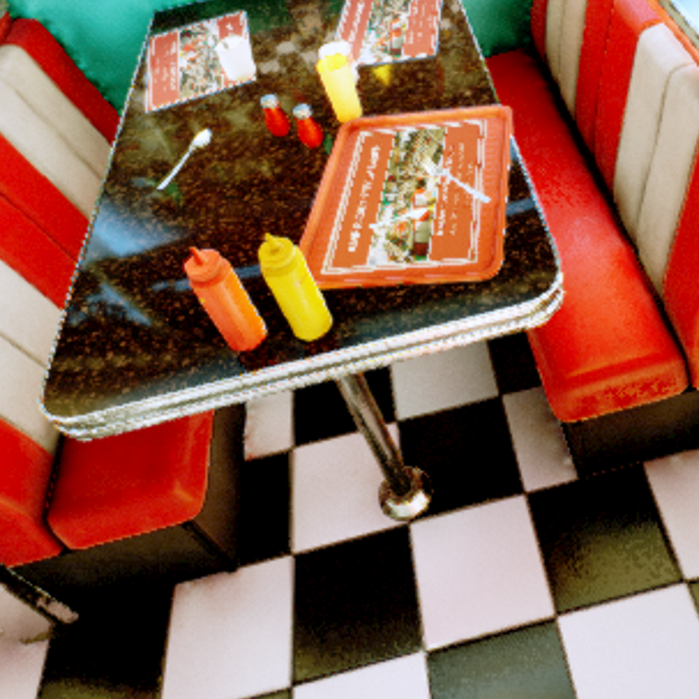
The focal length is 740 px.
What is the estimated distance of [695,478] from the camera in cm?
195

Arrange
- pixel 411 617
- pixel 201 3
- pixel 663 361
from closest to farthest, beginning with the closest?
pixel 663 361 < pixel 411 617 < pixel 201 3

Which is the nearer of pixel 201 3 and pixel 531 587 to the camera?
pixel 531 587

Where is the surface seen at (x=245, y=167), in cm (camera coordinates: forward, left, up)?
(183, 24, 45)

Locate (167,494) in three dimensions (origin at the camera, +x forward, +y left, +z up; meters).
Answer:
(1.93, 0.41, -0.33)

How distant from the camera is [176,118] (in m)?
2.07

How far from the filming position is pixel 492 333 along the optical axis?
1.37 metres

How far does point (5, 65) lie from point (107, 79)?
0.45 m

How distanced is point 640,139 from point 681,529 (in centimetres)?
102

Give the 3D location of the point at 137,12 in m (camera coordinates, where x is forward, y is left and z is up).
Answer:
(2.59, 0.72, 1.18)

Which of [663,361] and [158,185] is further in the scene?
[158,185]

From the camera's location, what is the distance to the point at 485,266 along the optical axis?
140 centimetres

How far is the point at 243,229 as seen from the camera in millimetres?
1683

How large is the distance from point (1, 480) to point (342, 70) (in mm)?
1210

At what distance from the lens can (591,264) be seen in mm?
1901

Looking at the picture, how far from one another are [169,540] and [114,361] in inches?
27.9

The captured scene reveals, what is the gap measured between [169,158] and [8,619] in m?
1.24

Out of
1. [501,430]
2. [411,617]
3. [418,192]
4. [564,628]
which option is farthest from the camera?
[501,430]

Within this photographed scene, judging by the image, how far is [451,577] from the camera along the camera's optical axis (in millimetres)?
2021

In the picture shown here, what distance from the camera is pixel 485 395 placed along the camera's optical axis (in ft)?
7.59

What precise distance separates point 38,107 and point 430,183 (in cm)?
148

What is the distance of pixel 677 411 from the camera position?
1848mm

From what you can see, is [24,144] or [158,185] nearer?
[158,185]
